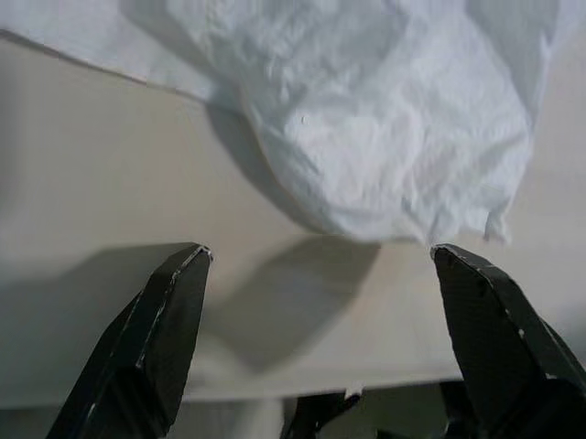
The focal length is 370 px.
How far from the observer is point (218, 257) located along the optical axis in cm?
10.8

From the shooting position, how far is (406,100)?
0.307 ft

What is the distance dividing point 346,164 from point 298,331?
0.183 ft

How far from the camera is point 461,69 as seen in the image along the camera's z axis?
10.0 cm

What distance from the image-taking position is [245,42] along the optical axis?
0.083 metres

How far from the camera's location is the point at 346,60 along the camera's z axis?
0.281ft

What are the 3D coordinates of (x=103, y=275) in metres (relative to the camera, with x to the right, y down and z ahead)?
(-0.051, 0.015, 0.100)

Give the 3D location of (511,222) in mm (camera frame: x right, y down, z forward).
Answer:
(67, 1, 117)

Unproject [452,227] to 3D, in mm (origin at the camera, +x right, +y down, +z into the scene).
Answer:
(43, 2, 103)

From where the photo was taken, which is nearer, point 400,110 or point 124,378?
point 124,378

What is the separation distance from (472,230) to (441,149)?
1.04 inches

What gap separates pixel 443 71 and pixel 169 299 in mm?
87

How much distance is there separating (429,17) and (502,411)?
90 mm

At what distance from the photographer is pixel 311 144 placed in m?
0.086

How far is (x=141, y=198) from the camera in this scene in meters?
0.100

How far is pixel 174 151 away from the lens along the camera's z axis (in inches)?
3.87

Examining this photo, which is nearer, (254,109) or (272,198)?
(254,109)

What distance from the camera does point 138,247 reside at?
0.102 meters

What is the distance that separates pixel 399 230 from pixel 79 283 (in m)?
0.087

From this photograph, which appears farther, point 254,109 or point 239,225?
point 239,225

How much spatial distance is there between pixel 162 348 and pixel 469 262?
2.77 inches
